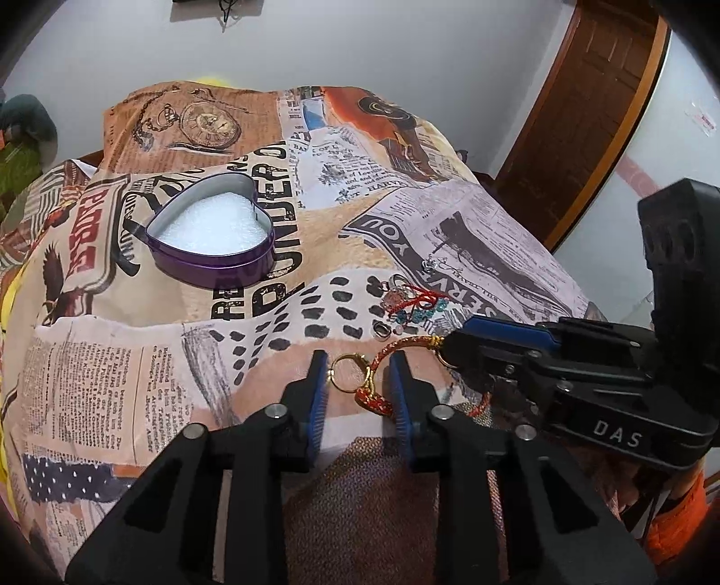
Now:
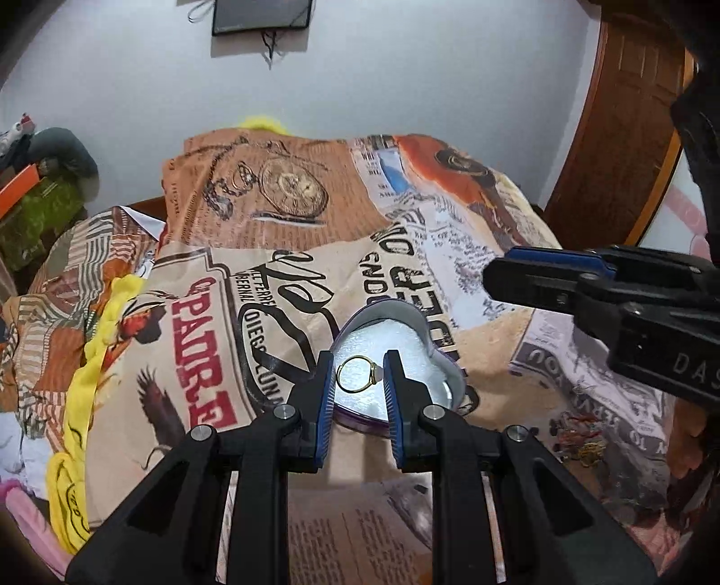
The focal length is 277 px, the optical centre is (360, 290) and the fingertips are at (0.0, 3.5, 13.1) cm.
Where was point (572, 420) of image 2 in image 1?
[411, 289]
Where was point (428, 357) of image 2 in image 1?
[255, 220]
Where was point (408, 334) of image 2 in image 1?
[242, 203]
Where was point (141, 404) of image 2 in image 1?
[42, 270]
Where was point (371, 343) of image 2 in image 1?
[206, 208]
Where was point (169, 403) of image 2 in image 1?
[59, 265]
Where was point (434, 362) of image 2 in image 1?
[258, 223]
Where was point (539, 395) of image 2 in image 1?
[359, 251]
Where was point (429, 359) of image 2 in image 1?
[255, 221]
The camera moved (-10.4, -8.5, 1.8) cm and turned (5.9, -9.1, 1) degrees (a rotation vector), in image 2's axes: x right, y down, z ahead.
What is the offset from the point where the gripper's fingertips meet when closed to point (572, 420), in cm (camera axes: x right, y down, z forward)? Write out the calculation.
Match in image 1: (411, 289)
Lens distortion: too large to triangulate
Depth by eye ≈ 14.9 cm
Right of the camera ≈ 16.4 cm
Down from the camera ≈ 10.1 cm
From the fingertips = (right, down, depth) − fingertips = (16.4, 10.1, 14.9) − (0.0, 3.5, 13.1) = (16.4, 6.6, 1.8) cm
Would the fingertips close on that exact spot? no
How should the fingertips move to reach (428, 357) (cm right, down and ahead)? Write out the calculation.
Match in image 1: (255, 220)
Lens distortion: too large to triangulate
Depth by eye ≈ 19.7 cm
Right of the camera ≈ 5.1 cm
Down from the camera ≈ 5.0 cm
From the fingertips = (right, down, depth) − fingertips = (5.1, 5.0, 19.7) − (0.0, 3.5, 13.1) = (5.1, 1.5, 6.6) cm
Would the fingertips close on that exact spot? no
